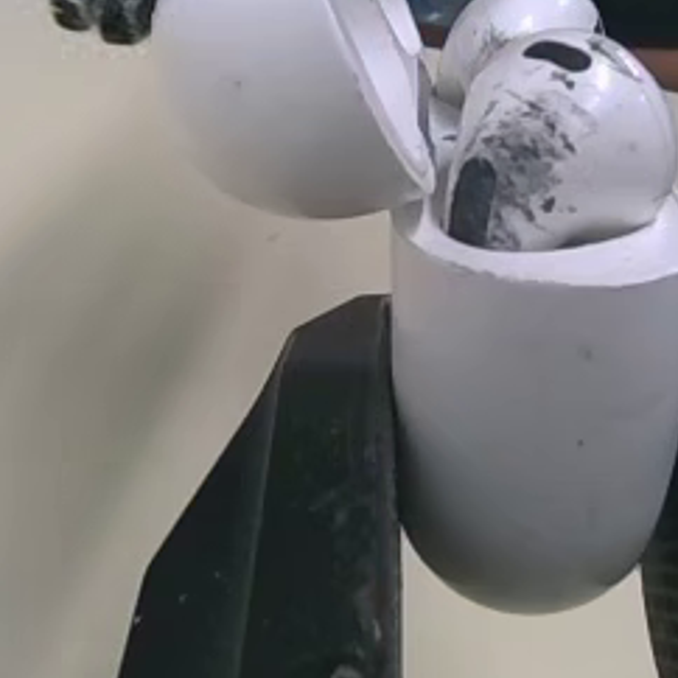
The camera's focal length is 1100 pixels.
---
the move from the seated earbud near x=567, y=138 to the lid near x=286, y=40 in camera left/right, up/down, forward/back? Left 1.6 cm, up 0.5 cm, back 0.3 cm.
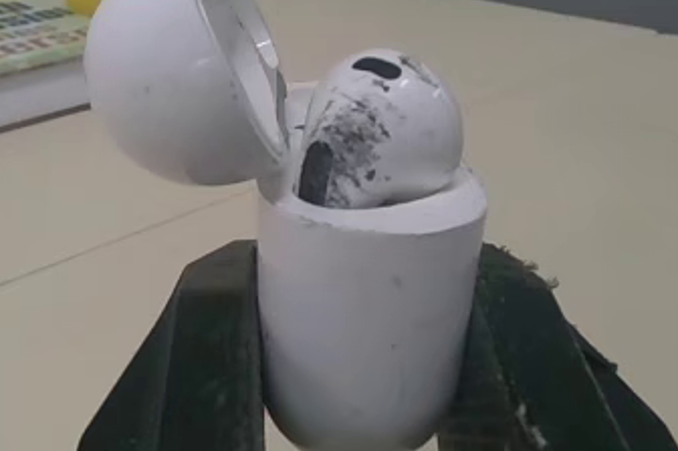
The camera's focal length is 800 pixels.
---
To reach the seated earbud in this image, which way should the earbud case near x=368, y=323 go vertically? Up.
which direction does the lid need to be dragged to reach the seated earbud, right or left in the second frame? Right.
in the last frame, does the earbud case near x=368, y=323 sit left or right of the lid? Right.
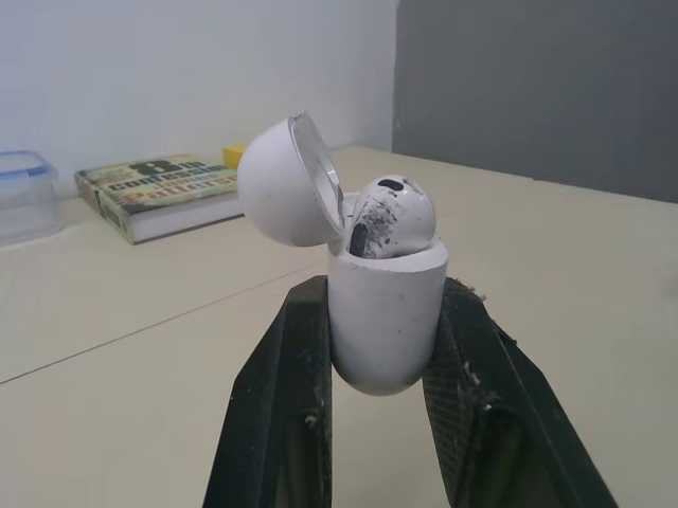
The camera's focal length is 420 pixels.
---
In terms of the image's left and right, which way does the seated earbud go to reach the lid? Left.
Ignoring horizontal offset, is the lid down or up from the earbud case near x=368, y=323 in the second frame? Up.
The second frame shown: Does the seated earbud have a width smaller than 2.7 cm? Yes.
